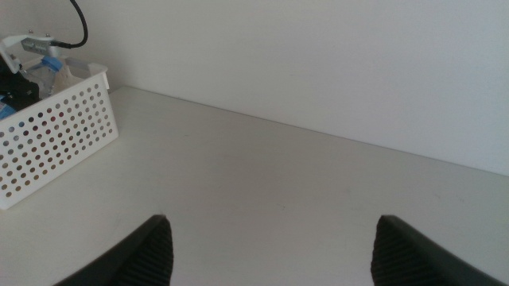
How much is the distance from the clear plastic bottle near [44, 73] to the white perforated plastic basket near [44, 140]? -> approx. 114 millimeters
